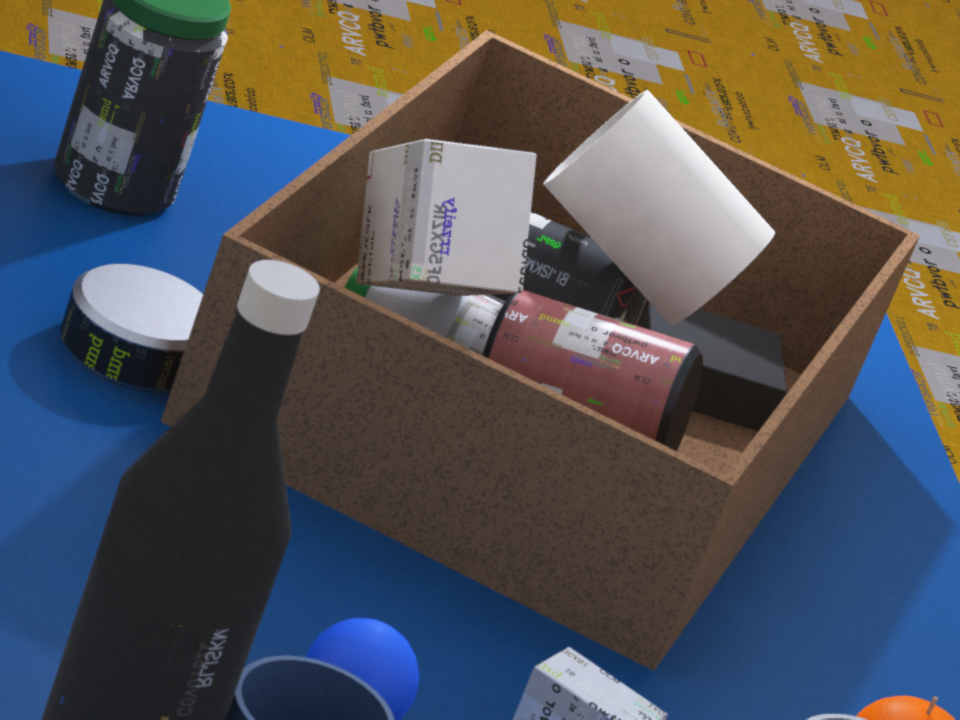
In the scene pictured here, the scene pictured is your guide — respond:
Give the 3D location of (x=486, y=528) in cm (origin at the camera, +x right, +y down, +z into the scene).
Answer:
(0.3, 8.9, 184.5)

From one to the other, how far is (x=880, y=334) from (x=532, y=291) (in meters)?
0.337

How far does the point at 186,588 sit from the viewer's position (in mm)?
1452

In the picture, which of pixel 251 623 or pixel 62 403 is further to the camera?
pixel 62 403

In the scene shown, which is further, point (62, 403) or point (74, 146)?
point (74, 146)

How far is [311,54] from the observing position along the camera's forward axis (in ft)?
13.775

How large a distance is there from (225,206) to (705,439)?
328 mm

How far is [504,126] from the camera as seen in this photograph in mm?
2198

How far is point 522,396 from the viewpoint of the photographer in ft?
5.937

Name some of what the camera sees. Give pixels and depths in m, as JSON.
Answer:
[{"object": "bottle", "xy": [194, 534], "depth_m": 1.443}, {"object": "box", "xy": [446, 218], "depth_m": 1.867}]

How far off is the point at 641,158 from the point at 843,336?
6.00 inches

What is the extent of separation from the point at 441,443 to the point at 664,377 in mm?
133

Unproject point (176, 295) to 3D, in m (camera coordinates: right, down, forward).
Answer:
(-0.169, -0.036, 1.945)

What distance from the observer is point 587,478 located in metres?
1.813

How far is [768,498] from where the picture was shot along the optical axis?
6.551 ft

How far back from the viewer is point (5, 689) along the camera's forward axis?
1.642 meters

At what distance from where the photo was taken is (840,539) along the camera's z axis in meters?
2.028
